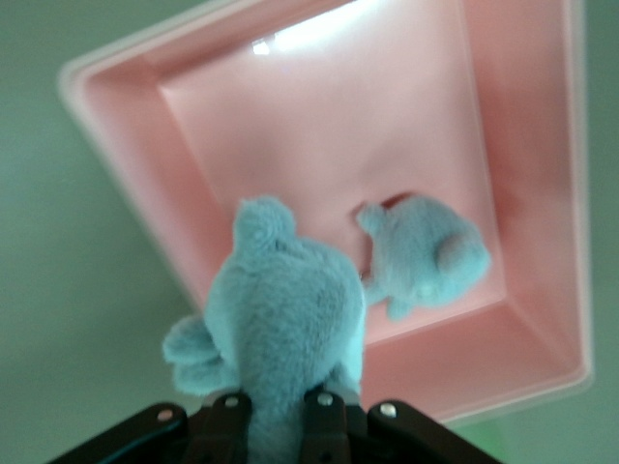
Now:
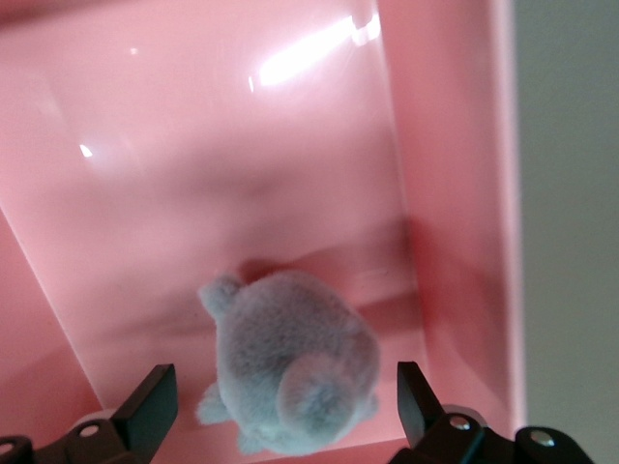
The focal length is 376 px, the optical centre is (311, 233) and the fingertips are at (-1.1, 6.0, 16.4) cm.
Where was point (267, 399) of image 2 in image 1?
[429, 267]
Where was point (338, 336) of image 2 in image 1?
[464, 227]
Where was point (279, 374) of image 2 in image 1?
[434, 252]
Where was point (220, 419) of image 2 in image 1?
[376, 299]
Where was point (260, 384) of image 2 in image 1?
[424, 260]
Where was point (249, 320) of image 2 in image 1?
[406, 226]
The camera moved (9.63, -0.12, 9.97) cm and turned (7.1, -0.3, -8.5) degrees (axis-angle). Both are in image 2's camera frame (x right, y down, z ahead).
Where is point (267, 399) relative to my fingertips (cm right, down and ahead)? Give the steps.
In image 1: (429, 267)
Lens distortion: small
With the camera's turn undone = (429, 267) rotated by (-7.1, 0.3, 8.5) degrees = (424, 332)
Parallax in x = 424 − 267 = 157 px
Pixels from centre = 424 − 311 = 113 px
Depth = (focal length × move right − pixels from centre × move ahead) ÷ parallax = (376 × 9.63 − 113 × 9.97) ÷ 157 = (3620.88 − 1126.61) ÷ 157 = 2494.27 ÷ 157 = 15.9 cm
Right of the camera = (x − centre x) × depth ÷ focal length = (267 − 311) × 15.9 ÷ 376 = -1.9 cm
Down from the camera = (y − centre y) × depth ÷ focal length = (399 − 233) × 15.9 ÷ 376 = 7.0 cm
Offset = (right, down, depth) − fingertips = (-1.9, 7.0, 15.9) − (-1.1, 6.0, 16.4) = (-0.8, 1.0, -0.5) cm
Between the fingers? maybe
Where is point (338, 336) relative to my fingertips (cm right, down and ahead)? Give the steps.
In image 1: (464, 227)
Lens distortion: small
With the camera's turn undone = (464, 227) rotated by (-7.1, 0.3, 8.5) degrees = (463, 297)
Parallax in x = 463 − 338 = 125 px
Pixels from centre = 463 − 311 = 152 px
Depth = (focal length × move right − pixels from centre × move ahead) ÷ parallax = (376 × 9.63 − 152 × 9.97) ÷ 125 = (3620.88 − 1515.44) ÷ 125 = 2105.44 ÷ 125 = 16.8 cm
Right of the camera = (x − centre x) × depth ÷ focal length = (338 − 311) × 16.8 ÷ 376 = 1.2 cm
Down from the camera = (y − centre y) × depth ÷ focal length = (336 − 233) × 16.8 ÷ 376 = 4.6 cm
Offset = (right, down, depth) − fingertips = (1.2, 4.6, 16.8) − (-1.1, 6.0, 16.4) = (2.3, -1.4, 0.4) cm
Between the fingers? maybe
